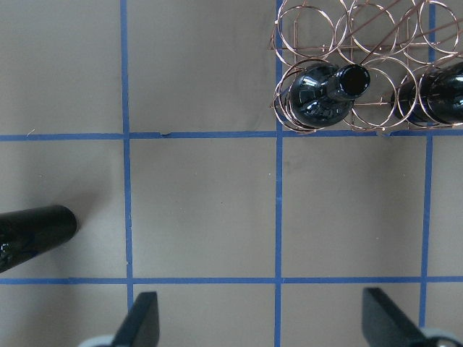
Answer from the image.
Along the gripper's pointing direction, how far is the fingertip plane from the bottle near column 323, row 93? Measure in cm. -> Roughly 19 centimetres
vertical distance from gripper axis to the bottle near column 323, row 93 (tool frame)? Measure in cm. -> 12 centimetres up
Which way is the bottle near column 323, row 93, left or right of the gripper jaws? -> Right
